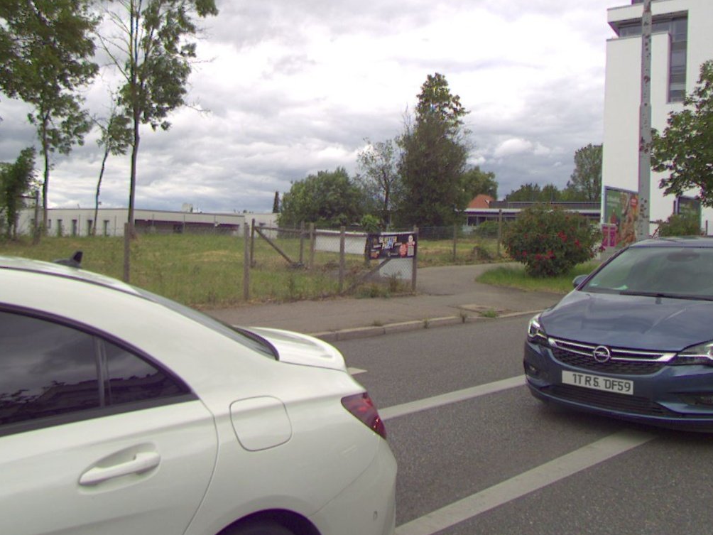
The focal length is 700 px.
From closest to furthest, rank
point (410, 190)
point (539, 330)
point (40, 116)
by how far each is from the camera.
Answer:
point (539, 330) → point (40, 116) → point (410, 190)

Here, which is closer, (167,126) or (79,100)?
(167,126)

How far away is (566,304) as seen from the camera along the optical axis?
251 inches

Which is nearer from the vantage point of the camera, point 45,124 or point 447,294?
point 447,294

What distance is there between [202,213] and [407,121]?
787 inches

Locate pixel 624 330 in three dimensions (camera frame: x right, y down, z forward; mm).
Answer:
(1944, 437, 5478)

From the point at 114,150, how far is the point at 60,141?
315 cm

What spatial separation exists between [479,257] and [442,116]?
42225mm

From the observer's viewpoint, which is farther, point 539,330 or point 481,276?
point 481,276

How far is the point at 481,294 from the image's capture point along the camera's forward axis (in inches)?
616

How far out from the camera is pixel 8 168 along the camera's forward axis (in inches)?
993

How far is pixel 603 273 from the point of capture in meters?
6.82

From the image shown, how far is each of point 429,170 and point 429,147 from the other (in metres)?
1.92

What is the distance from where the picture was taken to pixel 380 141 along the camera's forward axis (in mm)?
61827

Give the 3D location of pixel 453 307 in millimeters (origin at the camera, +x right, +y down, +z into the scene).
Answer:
(1683, 667, 12828)

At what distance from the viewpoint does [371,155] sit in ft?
204

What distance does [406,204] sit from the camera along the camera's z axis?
60.1m

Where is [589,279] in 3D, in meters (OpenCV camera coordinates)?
(2.13, 0.10, 6.82)

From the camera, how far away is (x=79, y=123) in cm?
3714

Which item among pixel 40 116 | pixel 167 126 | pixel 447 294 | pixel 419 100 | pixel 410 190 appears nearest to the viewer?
pixel 447 294

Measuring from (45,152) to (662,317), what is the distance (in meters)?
36.5

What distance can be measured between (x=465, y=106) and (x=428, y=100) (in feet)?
15.4

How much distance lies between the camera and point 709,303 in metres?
5.65
